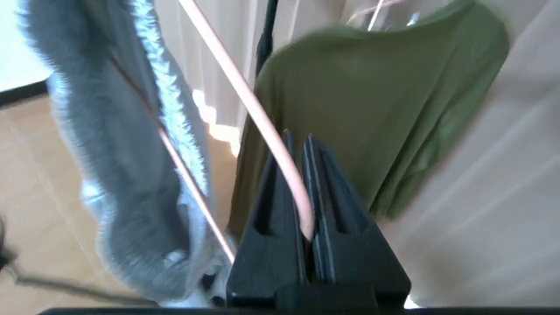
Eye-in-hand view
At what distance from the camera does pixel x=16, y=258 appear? 100.2 centimetres
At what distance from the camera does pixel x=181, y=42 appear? 117.6 centimetres
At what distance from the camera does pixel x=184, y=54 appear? 123.0 centimetres
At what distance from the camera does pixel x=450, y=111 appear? 48.7 centimetres
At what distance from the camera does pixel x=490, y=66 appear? 41.5 centimetres
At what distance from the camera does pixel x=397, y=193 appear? 71.5 centimetres
